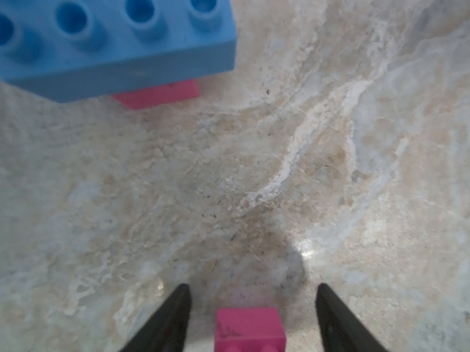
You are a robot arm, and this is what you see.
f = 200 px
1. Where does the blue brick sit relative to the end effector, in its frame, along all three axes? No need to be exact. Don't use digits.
forty-eight millimetres left, ninety-three millimetres up and one millimetre back
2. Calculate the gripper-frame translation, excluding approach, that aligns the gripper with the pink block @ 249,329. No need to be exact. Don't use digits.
two millimetres left and ten millimetres down
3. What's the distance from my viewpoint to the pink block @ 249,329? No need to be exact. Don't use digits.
ninety millimetres
